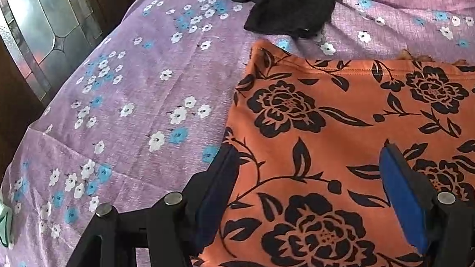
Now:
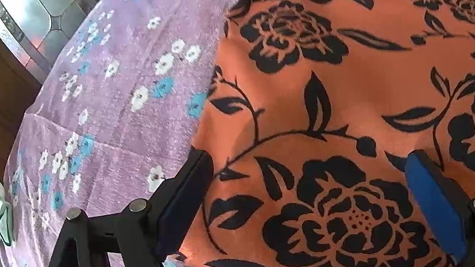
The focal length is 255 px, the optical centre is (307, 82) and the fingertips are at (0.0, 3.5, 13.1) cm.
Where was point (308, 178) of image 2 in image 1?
[292, 207]
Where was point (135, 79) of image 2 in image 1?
[151, 124]
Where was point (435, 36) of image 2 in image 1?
[393, 115]
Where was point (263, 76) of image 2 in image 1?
[264, 139]
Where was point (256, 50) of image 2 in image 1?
[259, 119]
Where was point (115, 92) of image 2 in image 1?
[132, 132]
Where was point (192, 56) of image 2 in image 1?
[203, 113]
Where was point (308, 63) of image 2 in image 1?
[296, 131]
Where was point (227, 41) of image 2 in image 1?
[237, 110]
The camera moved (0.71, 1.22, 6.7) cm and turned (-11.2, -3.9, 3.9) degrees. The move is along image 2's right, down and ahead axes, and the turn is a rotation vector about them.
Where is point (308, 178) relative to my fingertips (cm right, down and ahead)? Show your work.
In image 1: (292, 207)
Lens distortion: too large to triangulate
Estimated depth: about 11.7 cm
Right of the camera: about 0.0 cm
Down from the camera: about 4.6 cm
From the fingertips = (right, down, depth) - fingertips = (0.0, 4.6, 11.7) - (0.0, 3.5, 13.1) = (0.0, 1.1, -1.4) cm
Between the fingers? yes
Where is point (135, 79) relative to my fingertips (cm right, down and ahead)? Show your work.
In image 1: (151, 124)
Lens distortion: too large to triangulate
Estimated depth: about 21.7 cm
Right of the camera: about -17.6 cm
Down from the camera: about -0.2 cm
From the fingertips = (right, down, depth) - fingertips = (-17.6, -0.2, 21.7) - (0.0, 3.5, 13.1) = (-17.6, -3.7, 8.6) cm
Between the fingers? no
